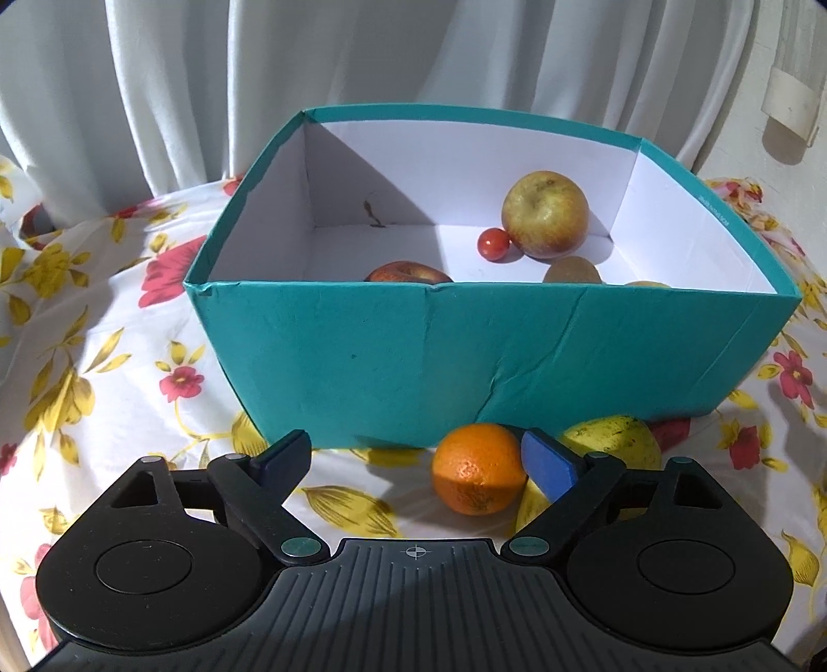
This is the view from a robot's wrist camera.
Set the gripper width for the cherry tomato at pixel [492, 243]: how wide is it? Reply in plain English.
To grasp the cherry tomato at pixel [492, 243], the gripper must open about 0.024 metres.
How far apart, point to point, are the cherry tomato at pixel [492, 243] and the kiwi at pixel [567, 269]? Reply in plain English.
The cherry tomato at pixel [492, 243] and the kiwi at pixel [567, 269] are 0.066 metres apart.
